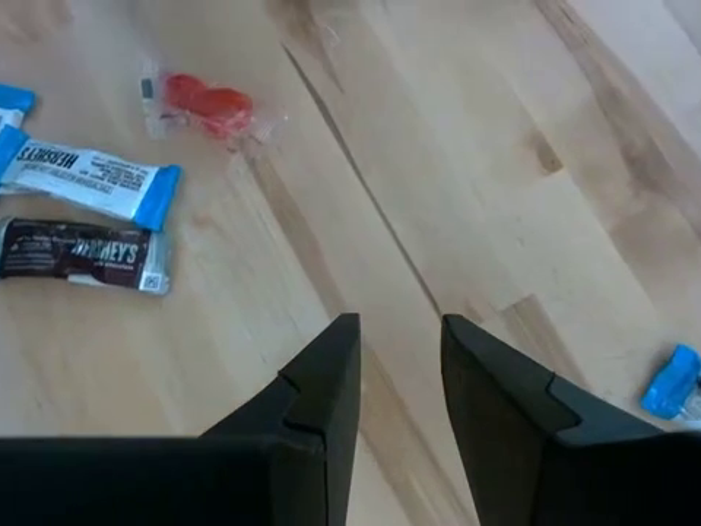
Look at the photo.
What distance separates point <433, 54> from the camera? -> 23.1cm
Is point <282, 421> further back in the scene than point <377, 78>? Reply YES or NO. -> NO
Estimate depth: point <228, 238>. -> 22.6cm
What's the depth to point <108, 161>? -> 22.5cm
What is the distance between the camera and point <257, 233>? -> 22.6cm
